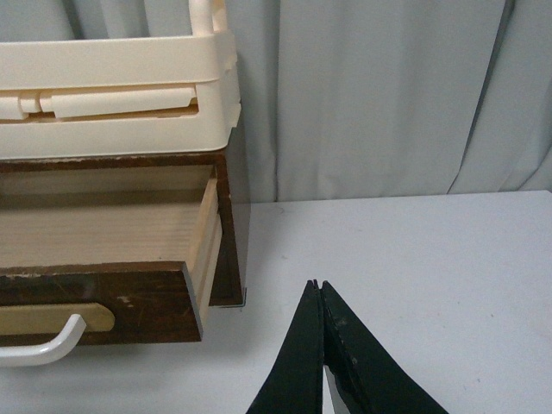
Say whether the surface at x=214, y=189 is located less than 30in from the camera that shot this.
yep
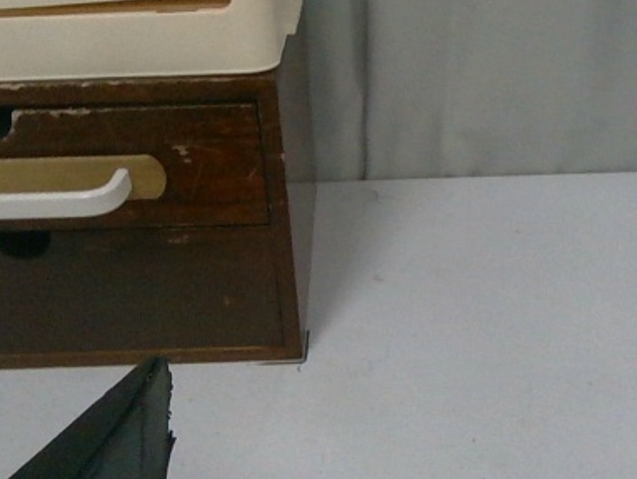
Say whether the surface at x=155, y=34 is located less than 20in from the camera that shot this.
yep
